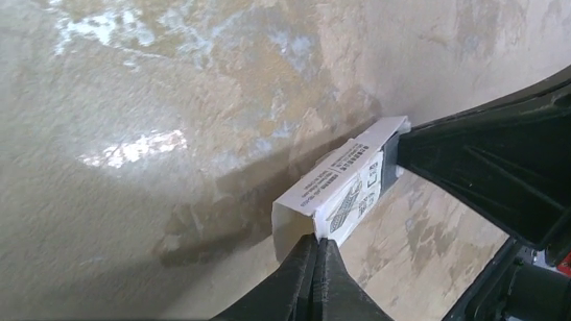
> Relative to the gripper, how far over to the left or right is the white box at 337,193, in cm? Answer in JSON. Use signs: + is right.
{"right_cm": 0.7}
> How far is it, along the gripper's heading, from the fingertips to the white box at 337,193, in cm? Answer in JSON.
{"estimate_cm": 1.3}
